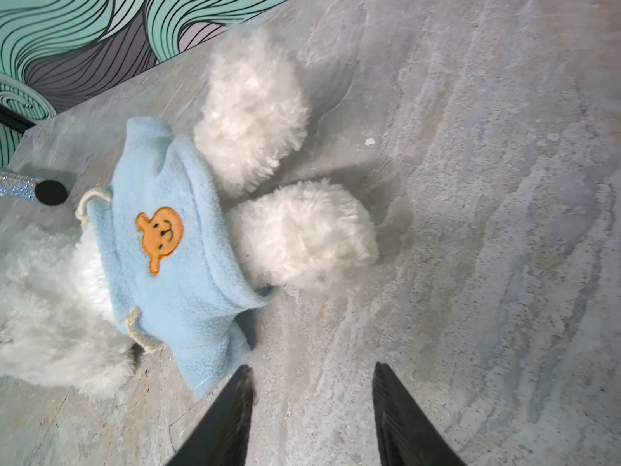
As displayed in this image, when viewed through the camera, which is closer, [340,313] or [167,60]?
[340,313]

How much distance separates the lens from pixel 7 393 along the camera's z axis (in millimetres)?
310

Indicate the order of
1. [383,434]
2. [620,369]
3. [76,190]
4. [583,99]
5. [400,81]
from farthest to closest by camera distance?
[76,190]
[400,81]
[583,99]
[620,369]
[383,434]

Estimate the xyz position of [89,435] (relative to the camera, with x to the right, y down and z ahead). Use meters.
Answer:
(-0.202, 0.172, 0.242)

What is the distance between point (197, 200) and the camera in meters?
0.155

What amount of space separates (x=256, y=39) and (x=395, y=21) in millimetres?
184

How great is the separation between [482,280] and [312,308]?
0.113 metres

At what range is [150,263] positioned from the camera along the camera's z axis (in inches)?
6.59

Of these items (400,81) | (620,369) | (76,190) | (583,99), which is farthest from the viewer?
(76,190)

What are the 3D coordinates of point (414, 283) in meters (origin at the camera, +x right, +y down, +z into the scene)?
(0.070, 0.031, 0.176)

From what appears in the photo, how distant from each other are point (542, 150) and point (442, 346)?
0.450ft

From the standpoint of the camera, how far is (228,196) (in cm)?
17.9

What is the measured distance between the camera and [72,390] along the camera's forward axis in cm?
27.0

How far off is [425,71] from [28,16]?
64.0cm

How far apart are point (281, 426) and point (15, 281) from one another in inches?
8.11

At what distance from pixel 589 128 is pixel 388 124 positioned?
12.8 centimetres

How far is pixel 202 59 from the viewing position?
1.284 ft

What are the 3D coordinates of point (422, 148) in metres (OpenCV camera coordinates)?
(0.088, -0.062, 0.205)

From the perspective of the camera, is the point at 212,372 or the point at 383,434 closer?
the point at 383,434

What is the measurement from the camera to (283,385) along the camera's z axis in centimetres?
18.8

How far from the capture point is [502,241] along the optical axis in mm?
164

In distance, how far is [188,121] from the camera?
35.1 cm

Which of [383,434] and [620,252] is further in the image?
[620,252]
